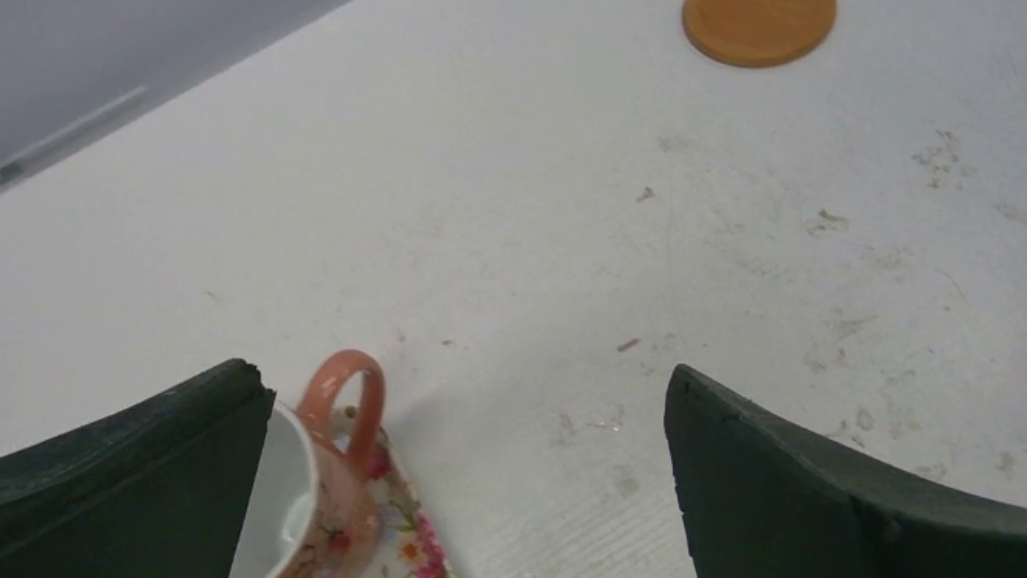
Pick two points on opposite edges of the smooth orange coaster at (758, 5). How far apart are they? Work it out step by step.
Physical size ~ 8.8 cm
Edges: (684, 11), (835, 11)
Apparent size = 835 - 684 = 151 px
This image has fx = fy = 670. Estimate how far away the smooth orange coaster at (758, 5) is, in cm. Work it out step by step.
Depth = focal length * physical size / apparent size = 670 * 8.8 / 151 = 39.0 cm
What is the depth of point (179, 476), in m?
0.108
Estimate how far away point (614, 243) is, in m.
0.373
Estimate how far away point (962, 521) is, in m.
0.064
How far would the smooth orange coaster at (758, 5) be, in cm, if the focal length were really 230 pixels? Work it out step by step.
Depth = focal length * physical size / apparent size = 230 * 8.8 / 151 = 13.4 cm
